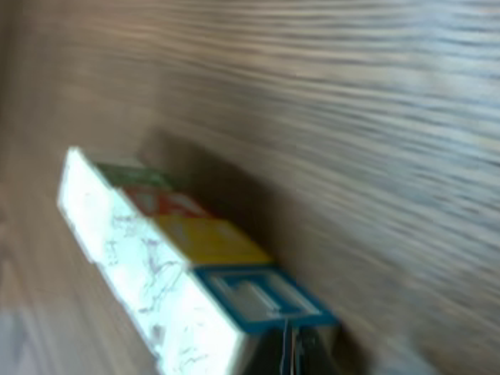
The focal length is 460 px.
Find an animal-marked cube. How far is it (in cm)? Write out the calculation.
Location: (234, 301)
Edge pixels: (161, 373), (295, 284)
Apparent size = √((295 − 161)² + (373 − 284)²) = 161 px
Actual size ≈ 4.2 cm
Depth = focal length × actual size ÷ apparent size = 460 × 4.2 ÷ 161 = 12.0 cm
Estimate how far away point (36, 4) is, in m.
0.459
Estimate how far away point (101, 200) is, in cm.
17.0
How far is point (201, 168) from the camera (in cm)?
17.7
